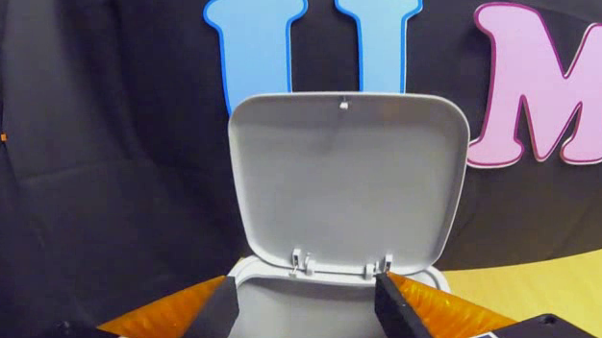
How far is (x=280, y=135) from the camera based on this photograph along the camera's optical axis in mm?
235

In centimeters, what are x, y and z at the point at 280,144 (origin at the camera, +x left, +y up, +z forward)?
(1.6, 2.2, 24.0)

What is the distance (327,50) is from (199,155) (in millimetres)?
306

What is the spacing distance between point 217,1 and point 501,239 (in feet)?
2.464

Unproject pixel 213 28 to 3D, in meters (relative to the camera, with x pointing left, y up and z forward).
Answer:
(0.139, 0.244, 0.416)

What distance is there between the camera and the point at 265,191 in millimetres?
269

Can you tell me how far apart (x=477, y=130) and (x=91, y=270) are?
885mm

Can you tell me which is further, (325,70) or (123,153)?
(123,153)

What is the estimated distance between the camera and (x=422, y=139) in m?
0.218

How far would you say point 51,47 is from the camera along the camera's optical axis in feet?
1.350

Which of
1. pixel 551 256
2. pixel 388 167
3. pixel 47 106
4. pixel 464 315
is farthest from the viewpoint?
pixel 551 256

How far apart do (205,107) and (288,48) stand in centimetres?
17.8

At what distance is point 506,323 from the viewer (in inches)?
2.99

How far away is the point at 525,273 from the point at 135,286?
96.7 centimetres

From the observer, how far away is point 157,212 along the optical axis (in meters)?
0.615

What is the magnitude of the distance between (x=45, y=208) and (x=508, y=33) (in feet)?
3.125

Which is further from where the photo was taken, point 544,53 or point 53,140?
point 53,140

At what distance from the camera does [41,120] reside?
45.1 centimetres

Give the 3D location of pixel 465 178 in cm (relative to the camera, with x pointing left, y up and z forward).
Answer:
(-29.2, -2.5, 49.3)

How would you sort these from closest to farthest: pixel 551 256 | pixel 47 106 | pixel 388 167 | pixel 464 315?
pixel 464 315
pixel 388 167
pixel 47 106
pixel 551 256

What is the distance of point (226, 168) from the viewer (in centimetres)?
54.2

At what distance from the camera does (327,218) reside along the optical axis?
0.276 meters
